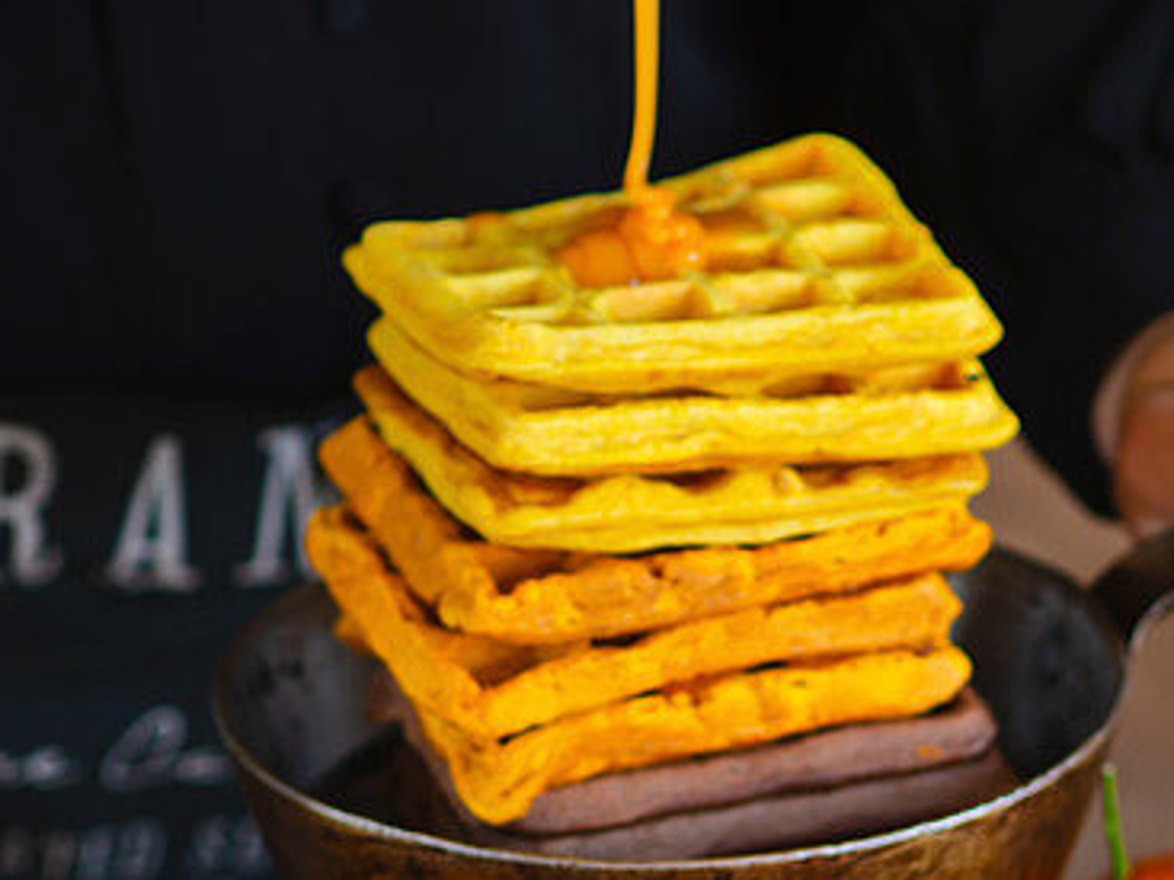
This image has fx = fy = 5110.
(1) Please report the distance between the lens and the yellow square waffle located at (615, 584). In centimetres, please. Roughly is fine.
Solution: Around 96 centimetres
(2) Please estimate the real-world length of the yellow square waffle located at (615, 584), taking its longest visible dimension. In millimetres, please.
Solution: Around 115 millimetres
